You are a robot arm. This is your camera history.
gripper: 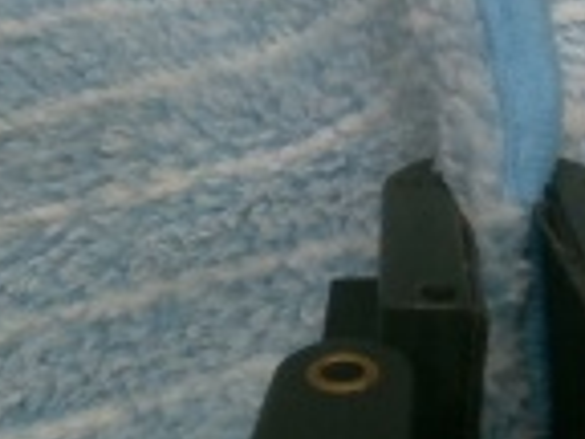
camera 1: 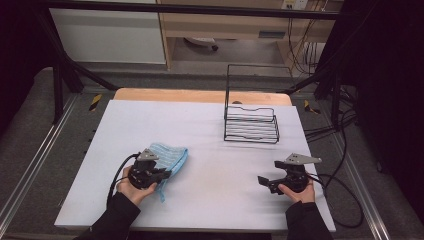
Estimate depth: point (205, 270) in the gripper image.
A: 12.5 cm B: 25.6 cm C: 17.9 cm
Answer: A: 12.5 cm
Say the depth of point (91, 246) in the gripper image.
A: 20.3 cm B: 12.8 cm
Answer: B: 12.8 cm
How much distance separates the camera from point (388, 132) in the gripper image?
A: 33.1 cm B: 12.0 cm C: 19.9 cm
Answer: B: 12.0 cm
